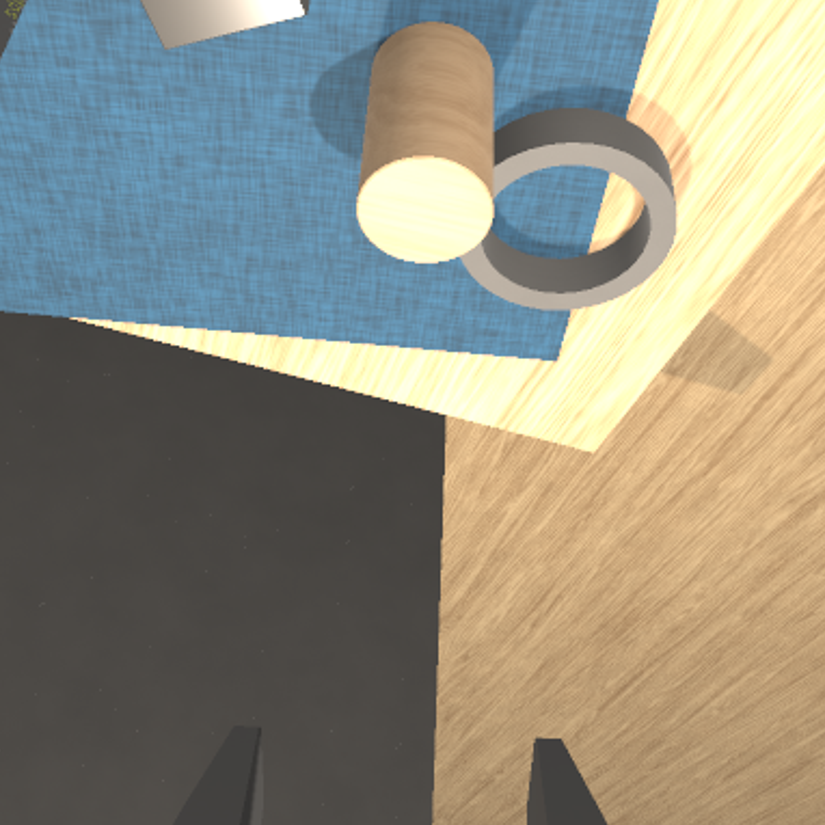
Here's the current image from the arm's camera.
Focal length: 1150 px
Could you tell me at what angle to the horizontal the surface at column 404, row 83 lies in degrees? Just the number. 90
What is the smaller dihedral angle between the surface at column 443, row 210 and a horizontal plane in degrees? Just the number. 0
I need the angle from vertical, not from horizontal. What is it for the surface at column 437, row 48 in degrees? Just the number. 0
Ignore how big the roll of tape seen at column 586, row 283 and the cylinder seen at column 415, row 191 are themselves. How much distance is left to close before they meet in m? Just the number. 0.013
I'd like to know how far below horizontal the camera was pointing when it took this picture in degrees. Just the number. 39
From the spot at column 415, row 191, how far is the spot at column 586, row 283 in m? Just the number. 0.151
